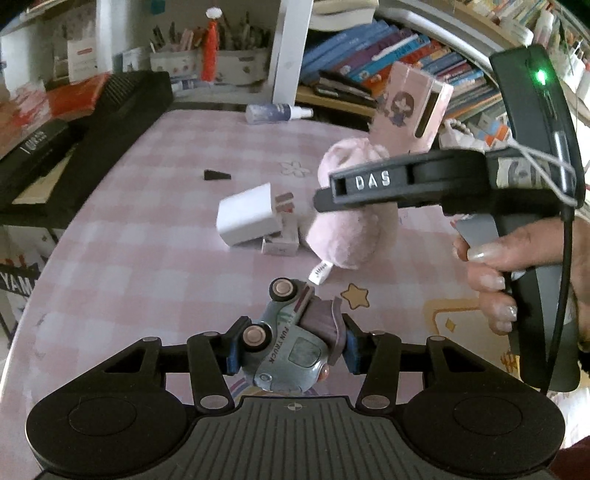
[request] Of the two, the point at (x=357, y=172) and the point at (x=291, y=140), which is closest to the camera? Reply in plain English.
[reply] The point at (x=357, y=172) is nearer.
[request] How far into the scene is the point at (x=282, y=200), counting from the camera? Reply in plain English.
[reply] It's about 238 millimetres away.
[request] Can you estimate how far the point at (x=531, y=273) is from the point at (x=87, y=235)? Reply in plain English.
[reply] Approximately 350 millimetres.
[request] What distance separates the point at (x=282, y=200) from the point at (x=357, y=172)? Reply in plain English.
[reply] Estimated: 112 millimetres.
